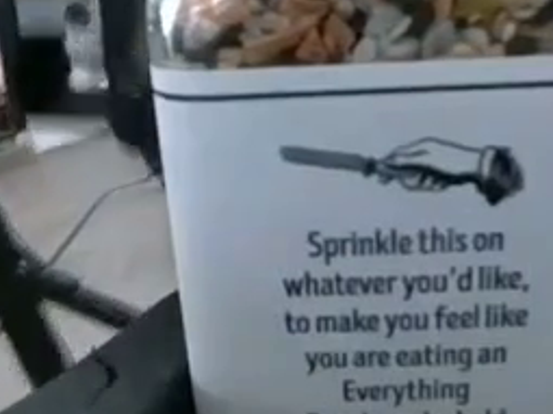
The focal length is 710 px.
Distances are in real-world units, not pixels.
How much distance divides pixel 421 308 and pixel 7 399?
3.12 m

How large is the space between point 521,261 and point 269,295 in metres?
0.02

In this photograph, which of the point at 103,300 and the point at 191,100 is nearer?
the point at 191,100

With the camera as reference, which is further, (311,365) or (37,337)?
(37,337)

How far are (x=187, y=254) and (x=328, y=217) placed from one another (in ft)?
0.05

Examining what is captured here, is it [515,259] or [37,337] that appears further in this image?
[37,337]

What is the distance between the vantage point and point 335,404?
0.07 m

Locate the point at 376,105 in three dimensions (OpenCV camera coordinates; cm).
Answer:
(0.9, -0.9, 6.0)

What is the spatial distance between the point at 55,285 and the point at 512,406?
65.0cm

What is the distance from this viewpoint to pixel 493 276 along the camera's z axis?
6.4cm

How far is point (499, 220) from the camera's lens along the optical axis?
0.205 feet

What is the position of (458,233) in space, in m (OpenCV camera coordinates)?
(0.017, 0.002, 0.063)

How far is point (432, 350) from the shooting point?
67 millimetres

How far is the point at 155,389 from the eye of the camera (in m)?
0.07

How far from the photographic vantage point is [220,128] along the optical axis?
0.203 feet

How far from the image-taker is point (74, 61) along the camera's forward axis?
173mm

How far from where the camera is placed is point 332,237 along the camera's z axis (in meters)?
0.06

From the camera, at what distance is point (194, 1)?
60 mm

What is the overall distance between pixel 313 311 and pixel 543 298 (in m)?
0.02

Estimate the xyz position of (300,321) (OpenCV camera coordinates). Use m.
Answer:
(0.002, 0.011, 0.067)

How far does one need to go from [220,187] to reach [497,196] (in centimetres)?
2.5
